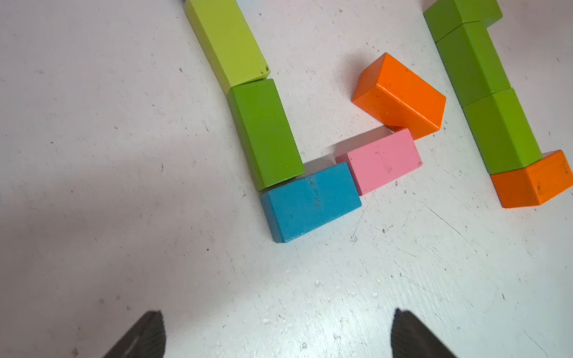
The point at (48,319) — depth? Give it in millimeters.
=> Its depth is about 142 mm.
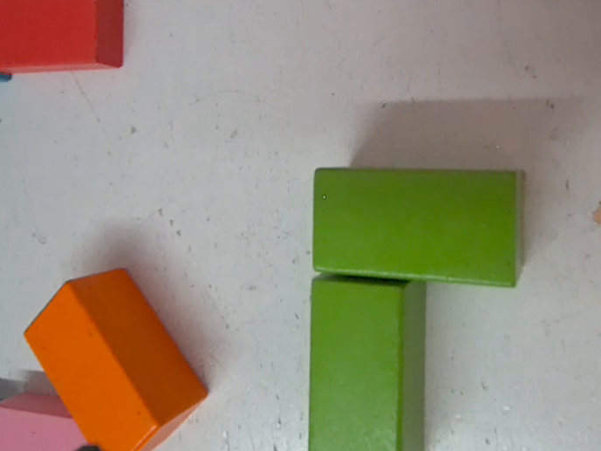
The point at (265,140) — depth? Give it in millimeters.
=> Its depth is about 220 mm.
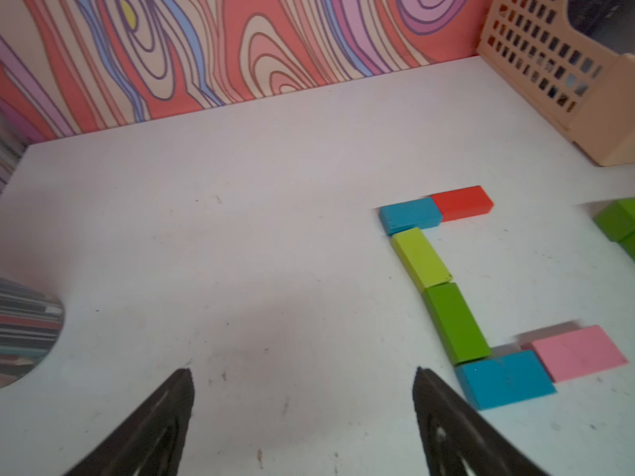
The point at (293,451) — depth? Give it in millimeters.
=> Its depth is about 199 mm.
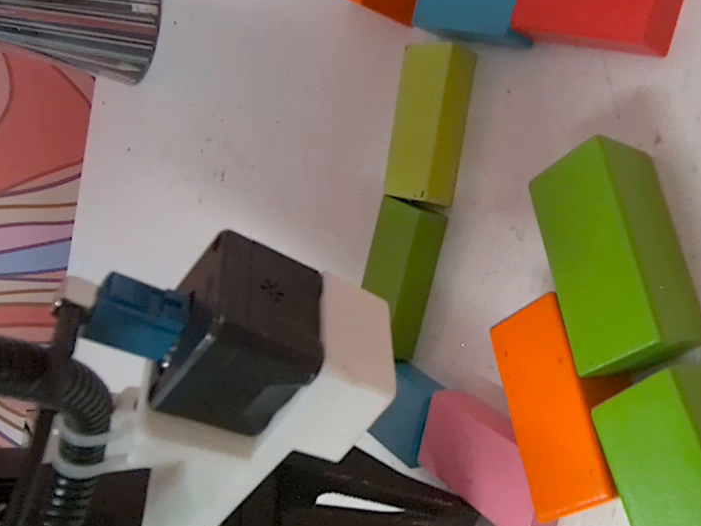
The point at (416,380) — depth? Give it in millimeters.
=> Its depth is about 274 mm.
